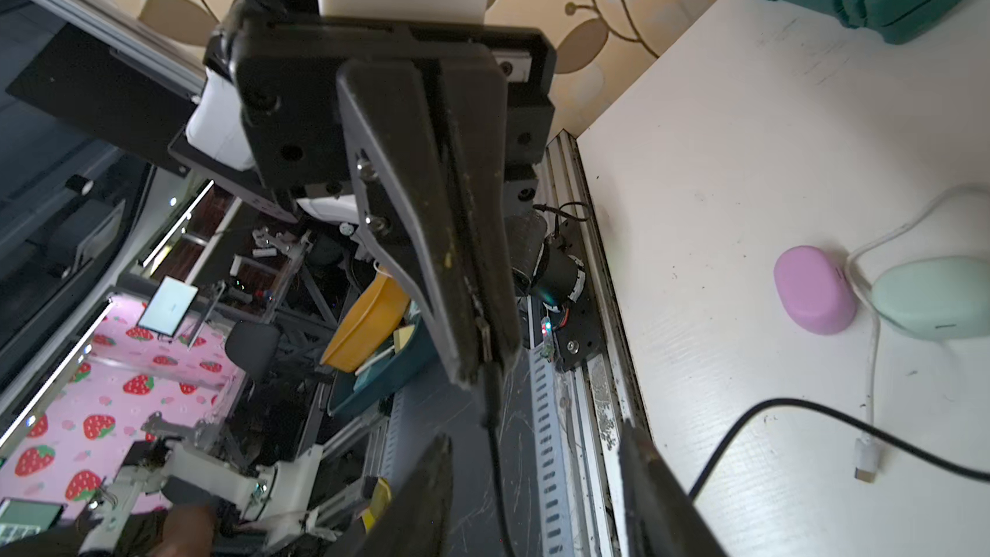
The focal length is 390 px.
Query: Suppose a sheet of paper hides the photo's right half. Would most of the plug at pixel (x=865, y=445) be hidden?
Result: Yes
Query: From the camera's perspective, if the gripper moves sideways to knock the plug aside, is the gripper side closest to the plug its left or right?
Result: Right
